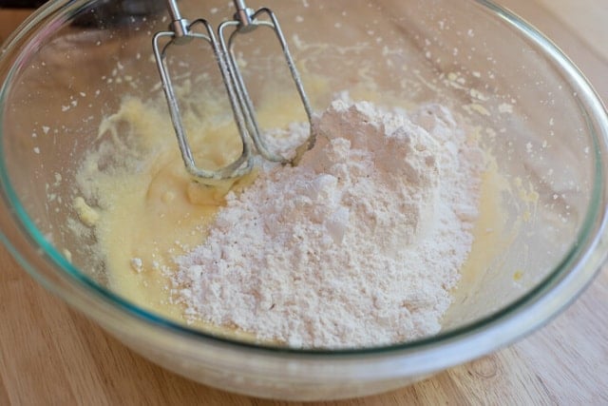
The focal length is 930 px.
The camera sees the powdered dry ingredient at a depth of 36.7 cm.
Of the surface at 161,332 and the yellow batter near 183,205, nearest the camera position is the surface at 161,332.
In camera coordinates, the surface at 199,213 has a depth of 40.5 cm.
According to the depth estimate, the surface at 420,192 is 37.8 cm from the camera.
